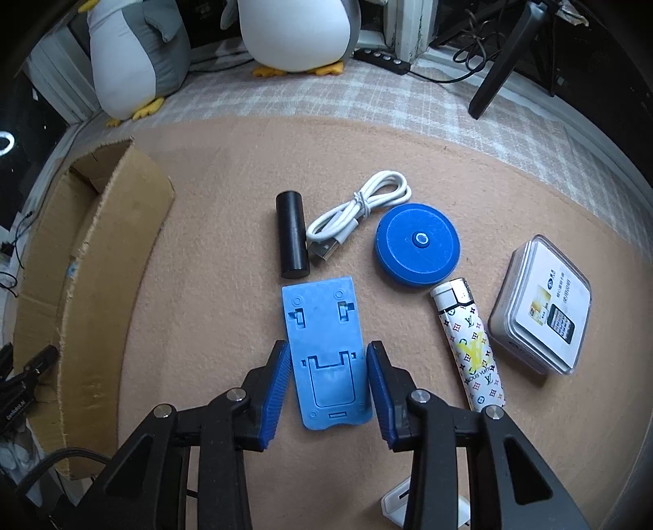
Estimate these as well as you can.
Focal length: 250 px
How far away from the viewer does point (517, 314) sit? Use centimeters.
Answer: 10.8 centimetres
Based on this photo, what's the distance between point (526, 247) and point (218, 149)? Use centimeters.
Answer: 24.8 centimetres
Roughly how far is the flat blue phone stand at (326, 350) from point (500, 261) in the actual scene? Use centimeters.
Answer: 12.7 centimetres
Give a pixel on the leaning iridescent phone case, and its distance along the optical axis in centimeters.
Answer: I can't see the leaning iridescent phone case here.
Estimate the camera's range to the blue round case. Use centimeters.
Answer: 13.3 centimetres
What's the distance from my viewpoint to the patterned lighter? Use centimeters.
Answer: 11.9 centimetres
